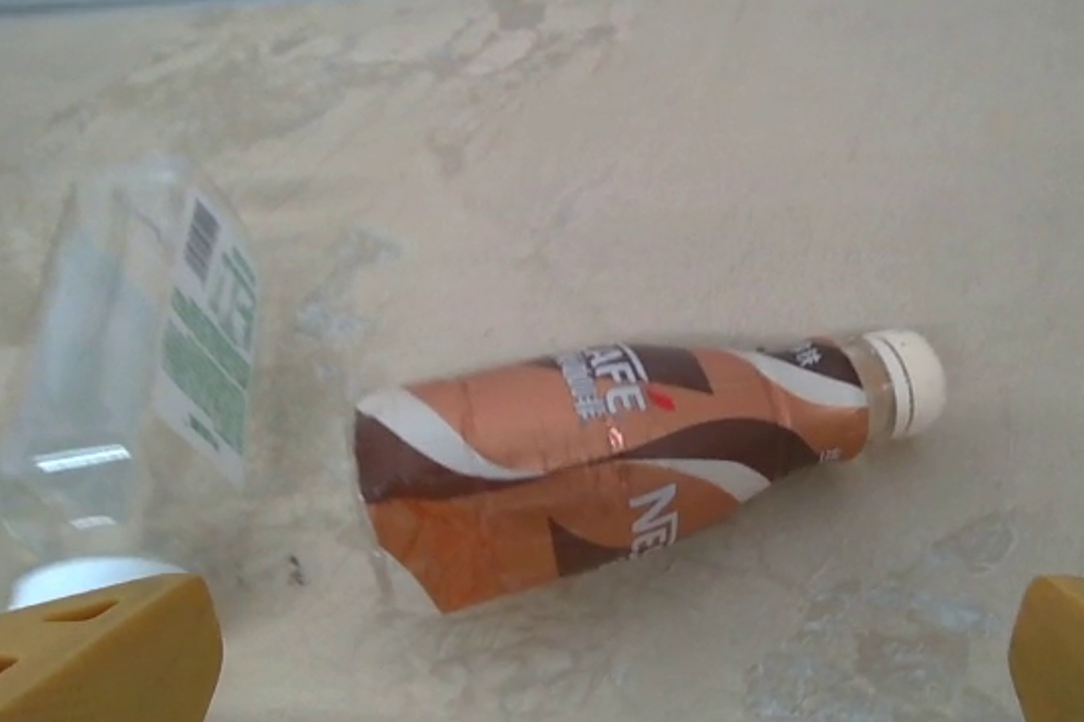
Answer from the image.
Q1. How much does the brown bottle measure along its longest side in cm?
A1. roughly 16.0cm

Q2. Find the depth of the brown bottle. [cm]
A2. roughly 19.2cm

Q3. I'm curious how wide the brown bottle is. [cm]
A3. roughly 5.2cm

